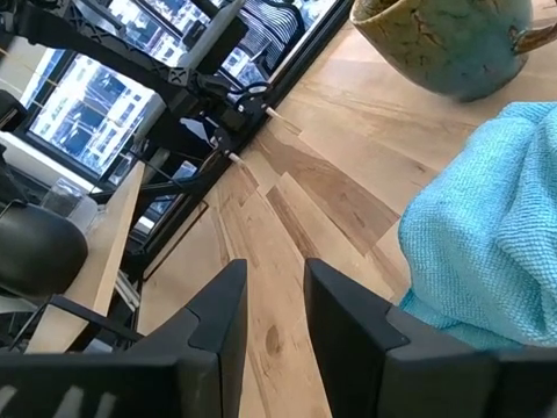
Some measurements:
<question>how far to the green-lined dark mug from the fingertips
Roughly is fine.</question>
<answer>234mm</answer>
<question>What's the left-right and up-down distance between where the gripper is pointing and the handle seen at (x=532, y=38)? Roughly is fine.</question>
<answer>Right 178mm / up 75mm</answer>
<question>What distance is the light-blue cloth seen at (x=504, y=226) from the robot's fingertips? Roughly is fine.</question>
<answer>122mm</answer>
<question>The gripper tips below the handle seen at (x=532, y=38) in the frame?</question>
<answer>Yes</answer>
